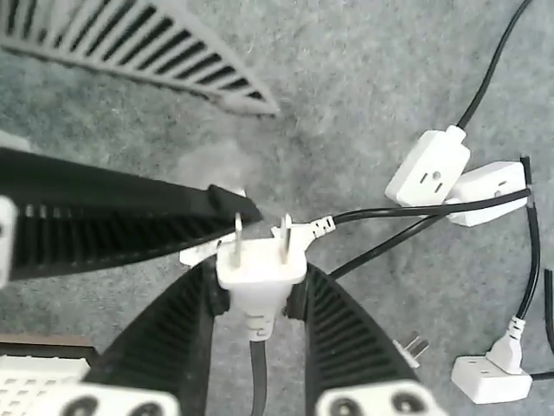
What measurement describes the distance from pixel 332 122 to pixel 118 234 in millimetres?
168

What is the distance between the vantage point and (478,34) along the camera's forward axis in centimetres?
24.6

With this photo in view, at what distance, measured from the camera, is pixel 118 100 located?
0.707 feet

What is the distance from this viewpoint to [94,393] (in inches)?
2.82

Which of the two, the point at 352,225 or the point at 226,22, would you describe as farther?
the point at 352,225

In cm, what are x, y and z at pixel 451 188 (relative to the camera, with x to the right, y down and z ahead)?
(10.4, -1.2, 24.4)

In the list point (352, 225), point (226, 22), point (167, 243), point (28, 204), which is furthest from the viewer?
point (352, 225)

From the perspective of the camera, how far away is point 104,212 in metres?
0.093

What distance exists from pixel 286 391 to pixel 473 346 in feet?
0.474

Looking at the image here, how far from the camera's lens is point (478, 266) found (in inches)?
11.09

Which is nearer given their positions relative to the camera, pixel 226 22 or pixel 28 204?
pixel 28 204

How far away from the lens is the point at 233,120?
22.8 centimetres

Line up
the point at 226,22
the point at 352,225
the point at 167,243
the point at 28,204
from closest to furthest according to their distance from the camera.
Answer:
the point at 28,204 → the point at 167,243 → the point at 226,22 → the point at 352,225

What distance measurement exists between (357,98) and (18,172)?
197mm

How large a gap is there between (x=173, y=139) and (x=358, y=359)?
0.175 meters

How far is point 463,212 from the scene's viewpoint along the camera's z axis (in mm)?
240

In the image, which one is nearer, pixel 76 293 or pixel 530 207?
pixel 76 293

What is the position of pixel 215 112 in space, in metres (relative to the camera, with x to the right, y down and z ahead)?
(-0.040, -0.056, 0.226)

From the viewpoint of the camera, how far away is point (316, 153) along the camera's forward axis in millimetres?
241

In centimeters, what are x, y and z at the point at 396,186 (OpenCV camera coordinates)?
(6.9, -1.4, 24.3)

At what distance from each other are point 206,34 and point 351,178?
120mm

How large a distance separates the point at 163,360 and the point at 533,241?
0.943 ft

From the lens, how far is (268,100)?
22.9cm
